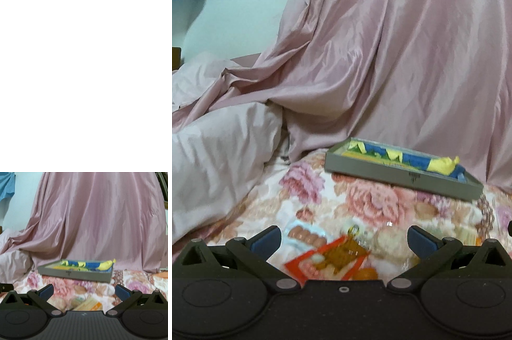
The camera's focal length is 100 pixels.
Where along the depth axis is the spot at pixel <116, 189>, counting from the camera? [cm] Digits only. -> 51
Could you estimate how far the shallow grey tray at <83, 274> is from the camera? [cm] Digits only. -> 36
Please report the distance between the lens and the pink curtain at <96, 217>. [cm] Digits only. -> 64
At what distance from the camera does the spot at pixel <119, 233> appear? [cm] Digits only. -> 60
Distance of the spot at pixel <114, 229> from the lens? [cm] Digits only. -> 59
